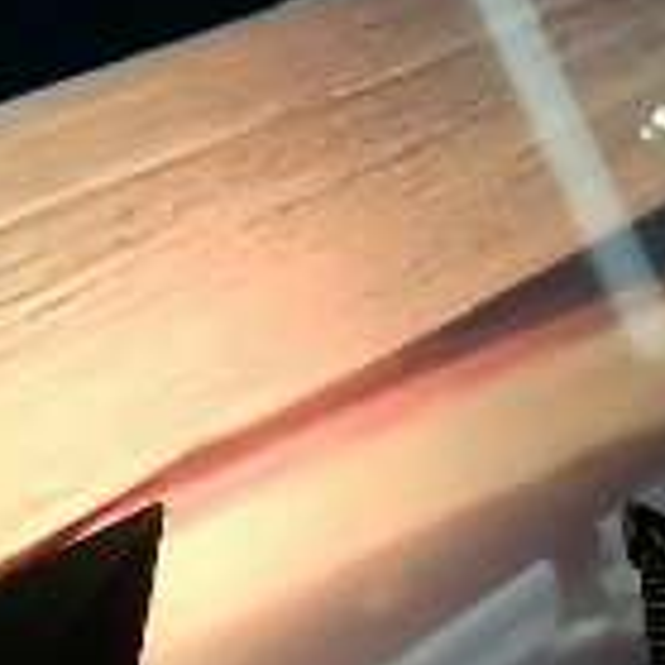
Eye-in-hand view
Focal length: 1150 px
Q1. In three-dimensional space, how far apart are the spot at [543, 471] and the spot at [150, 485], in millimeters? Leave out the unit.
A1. 169

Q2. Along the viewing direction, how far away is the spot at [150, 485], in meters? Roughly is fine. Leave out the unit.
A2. 0.41

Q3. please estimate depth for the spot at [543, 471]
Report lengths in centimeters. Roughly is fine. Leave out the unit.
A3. 48

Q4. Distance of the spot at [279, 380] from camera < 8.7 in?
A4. nope

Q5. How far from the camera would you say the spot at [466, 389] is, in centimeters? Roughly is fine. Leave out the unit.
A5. 47

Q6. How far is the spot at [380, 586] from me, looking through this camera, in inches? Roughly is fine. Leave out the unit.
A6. 17

